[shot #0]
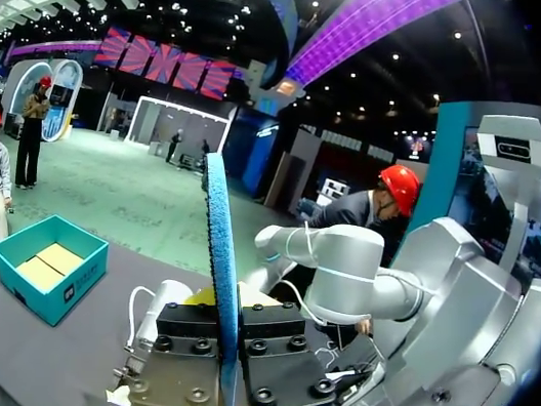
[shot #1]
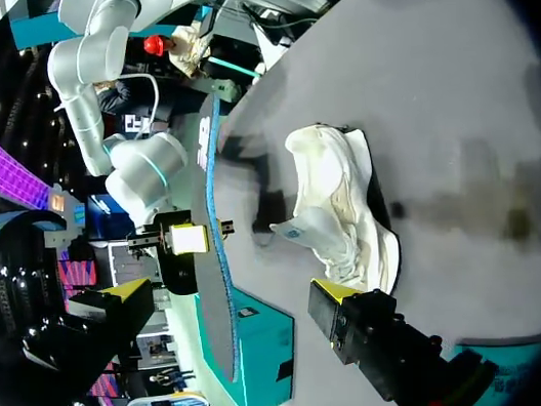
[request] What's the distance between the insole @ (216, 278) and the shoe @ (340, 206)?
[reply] 0.16 m or so.
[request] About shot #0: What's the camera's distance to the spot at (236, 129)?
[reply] About 6.64 m from the camera.
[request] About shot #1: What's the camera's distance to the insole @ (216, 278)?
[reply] About 0.15 m.
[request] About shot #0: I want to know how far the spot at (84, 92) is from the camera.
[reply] The depth is 4.48 m.
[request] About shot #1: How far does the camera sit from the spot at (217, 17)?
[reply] The camera is 0.85 m from the spot at (217, 17).
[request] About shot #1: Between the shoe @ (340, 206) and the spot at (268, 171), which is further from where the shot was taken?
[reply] It's the spot at (268, 171).
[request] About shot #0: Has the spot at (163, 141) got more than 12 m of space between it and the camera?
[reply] no
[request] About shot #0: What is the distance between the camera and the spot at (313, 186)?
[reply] I'd say 6.46 m.
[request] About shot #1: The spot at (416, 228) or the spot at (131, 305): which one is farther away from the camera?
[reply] The spot at (416, 228) is further.
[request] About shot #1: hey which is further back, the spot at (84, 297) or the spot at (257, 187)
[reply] The spot at (257, 187), by depth.
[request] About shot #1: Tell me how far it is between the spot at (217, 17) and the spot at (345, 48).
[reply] About 1.01 m, straight-line.
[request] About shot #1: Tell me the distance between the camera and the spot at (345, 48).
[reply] It's 0.31 m away.
